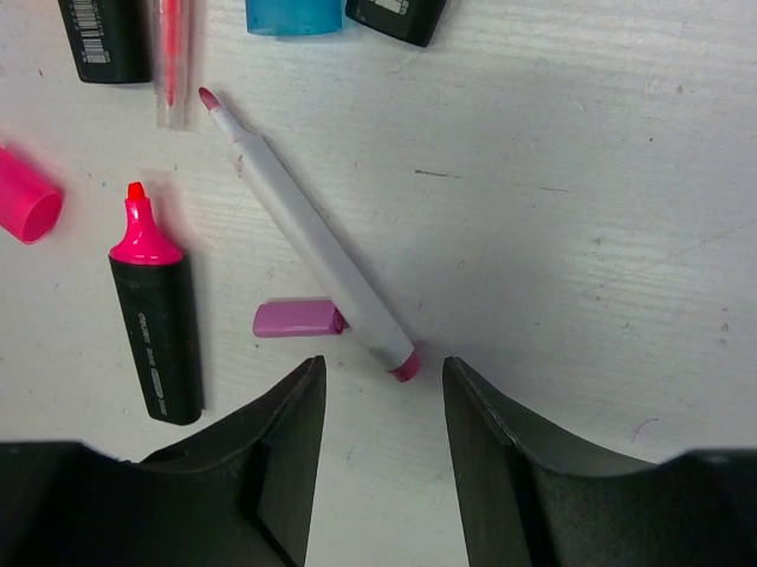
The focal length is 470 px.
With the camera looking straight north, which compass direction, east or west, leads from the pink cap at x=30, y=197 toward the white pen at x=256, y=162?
east
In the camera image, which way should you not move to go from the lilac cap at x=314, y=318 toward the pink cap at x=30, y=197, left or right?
right
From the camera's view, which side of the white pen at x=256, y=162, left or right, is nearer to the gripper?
right
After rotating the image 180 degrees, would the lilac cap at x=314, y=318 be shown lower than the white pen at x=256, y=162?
no
